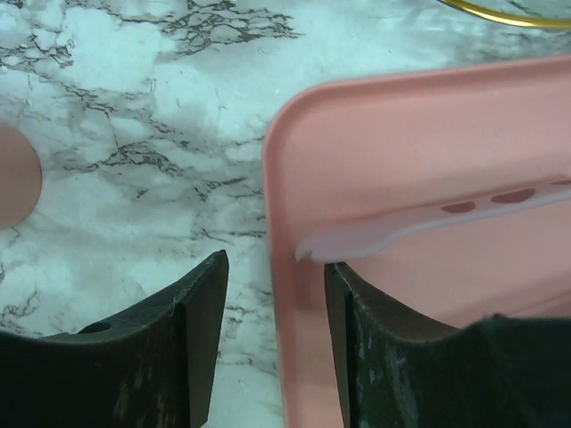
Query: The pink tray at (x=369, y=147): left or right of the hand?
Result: right
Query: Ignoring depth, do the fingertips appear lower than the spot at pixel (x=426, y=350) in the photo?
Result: no
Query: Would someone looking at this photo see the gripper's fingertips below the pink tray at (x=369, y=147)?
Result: yes
